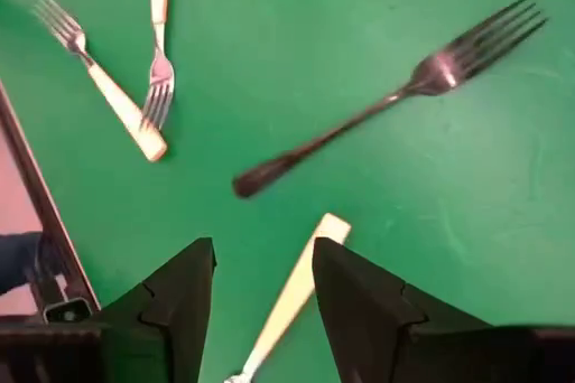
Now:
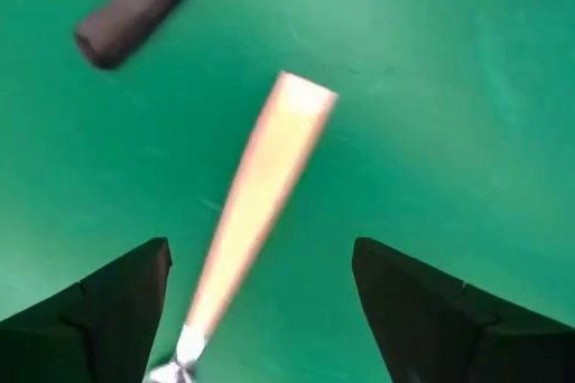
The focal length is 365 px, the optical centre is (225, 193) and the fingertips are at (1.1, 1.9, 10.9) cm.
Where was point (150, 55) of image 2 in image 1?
[266, 195]
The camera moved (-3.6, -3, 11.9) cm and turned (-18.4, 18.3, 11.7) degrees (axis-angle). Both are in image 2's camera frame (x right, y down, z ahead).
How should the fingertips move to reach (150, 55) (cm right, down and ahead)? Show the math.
Match in image 1: (266, 195)
Lens distortion: small
Without the rotation = (266, 195) rotated by (18.4, -18.3, -11.7) degrees = (134, 76)
Disparity in y = 76 - 55 = 21 px
Pixels from centre = 76 - 193 = -117 px
Depth = (focal length * move down - pixels from centre * move ahead) / disparity = (365 * (-3) - (-117) * 11.9) / 21 = (-1095 - (-1392.3)) / 21 = 297.3 / 21 = 14.2 cm
Right of the camera = (x - centre x) * depth / focal length = (150 - 225) * 14.2 / 365 = -2.9 cm
Down from the camera = (y - centre y) * depth / focal length = (55 - 193) * 14.2 / 365 = -5.4 cm
From the fingertips = (right, down, depth) - fingertips = (-2.9, -5.4, 14.2) - (1.1, 1.9, 10.9) = (-4.0, -7.3, 3.3) cm
Between the fingers? no
